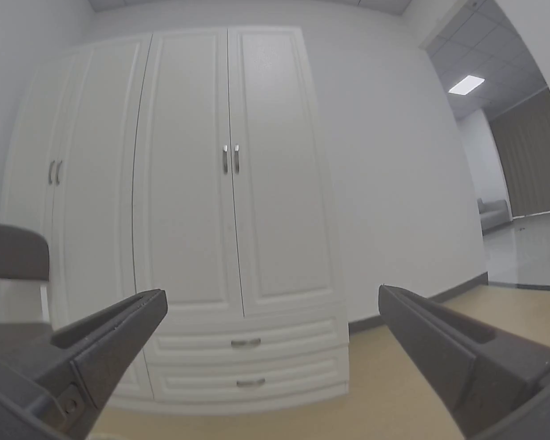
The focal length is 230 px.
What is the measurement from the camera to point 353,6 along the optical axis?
1.710 m

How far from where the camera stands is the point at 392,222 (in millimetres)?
1558

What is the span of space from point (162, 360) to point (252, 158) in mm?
870

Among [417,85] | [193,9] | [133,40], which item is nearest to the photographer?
[133,40]

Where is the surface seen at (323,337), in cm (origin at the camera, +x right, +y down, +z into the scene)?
(18.8, 46.3, 87.2)

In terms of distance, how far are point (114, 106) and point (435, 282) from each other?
233.2cm

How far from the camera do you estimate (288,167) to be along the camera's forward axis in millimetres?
897

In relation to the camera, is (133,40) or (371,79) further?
(371,79)

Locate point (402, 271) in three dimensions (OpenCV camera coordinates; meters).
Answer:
(0.911, 0.394, 1.551)

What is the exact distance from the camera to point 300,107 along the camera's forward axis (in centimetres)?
92.1

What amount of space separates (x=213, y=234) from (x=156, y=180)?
1.008 ft

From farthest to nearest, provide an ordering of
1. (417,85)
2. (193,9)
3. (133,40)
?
1. (417,85)
2. (193,9)
3. (133,40)

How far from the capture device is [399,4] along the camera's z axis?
168.2cm

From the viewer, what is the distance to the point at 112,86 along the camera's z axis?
31.57 inches

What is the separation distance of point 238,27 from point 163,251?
1.121 meters

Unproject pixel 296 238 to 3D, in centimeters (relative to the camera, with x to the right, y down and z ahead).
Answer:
(8.1, 6.9, 88.6)

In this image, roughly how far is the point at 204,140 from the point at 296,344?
87.4 centimetres

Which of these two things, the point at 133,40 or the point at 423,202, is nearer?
the point at 133,40

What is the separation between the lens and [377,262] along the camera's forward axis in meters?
1.524

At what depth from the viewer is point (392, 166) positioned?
5.219ft

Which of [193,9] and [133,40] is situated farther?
[193,9]

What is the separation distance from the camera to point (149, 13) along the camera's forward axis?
1.381 m

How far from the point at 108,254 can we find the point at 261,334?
0.659 m
